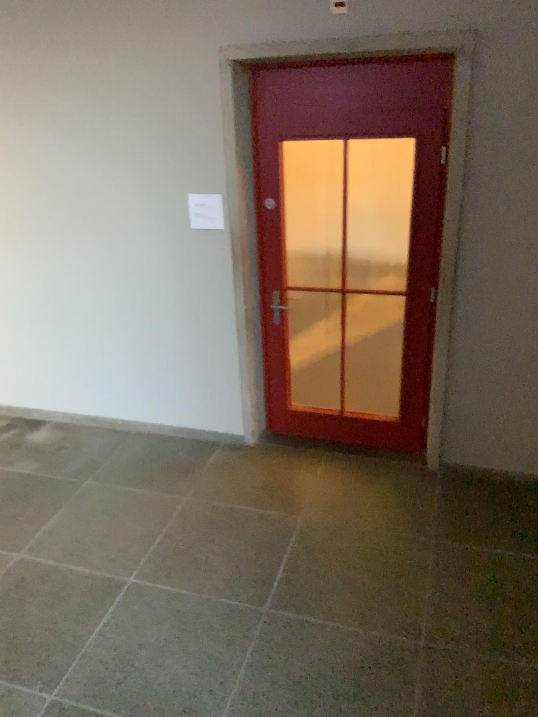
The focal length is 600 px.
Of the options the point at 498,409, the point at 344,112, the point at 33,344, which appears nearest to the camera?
the point at 344,112

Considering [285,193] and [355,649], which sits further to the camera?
[285,193]

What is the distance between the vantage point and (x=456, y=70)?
2.88 metres

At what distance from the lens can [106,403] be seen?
14.5 feet

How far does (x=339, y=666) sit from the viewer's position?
2553 mm

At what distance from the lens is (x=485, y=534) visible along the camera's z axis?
3.25m

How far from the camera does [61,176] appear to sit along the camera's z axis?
3.79 meters

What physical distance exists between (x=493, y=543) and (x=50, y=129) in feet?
11.5

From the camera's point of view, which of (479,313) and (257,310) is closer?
(479,313)

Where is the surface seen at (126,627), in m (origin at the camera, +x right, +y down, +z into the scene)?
(-0.66, 1.28, 2.78)

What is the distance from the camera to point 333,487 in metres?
3.70

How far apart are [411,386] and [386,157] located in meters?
1.41

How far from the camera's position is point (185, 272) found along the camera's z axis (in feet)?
12.5

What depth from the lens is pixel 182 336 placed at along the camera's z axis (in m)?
4.00

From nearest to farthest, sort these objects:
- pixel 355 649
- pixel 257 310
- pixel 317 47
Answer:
pixel 355 649 < pixel 317 47 < pixel 257 310

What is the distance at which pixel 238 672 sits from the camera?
2543mm

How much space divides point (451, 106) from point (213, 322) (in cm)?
186

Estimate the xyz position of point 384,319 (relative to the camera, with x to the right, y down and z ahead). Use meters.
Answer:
(0.71, -0.19, 3.69)

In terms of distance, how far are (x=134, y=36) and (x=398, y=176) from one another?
164cm

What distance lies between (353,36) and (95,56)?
147cm

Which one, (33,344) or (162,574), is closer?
(162,574)

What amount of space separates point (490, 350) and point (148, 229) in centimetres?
217

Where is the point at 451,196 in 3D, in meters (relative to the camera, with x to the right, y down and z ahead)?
(0.95, -0.80, 3.11)
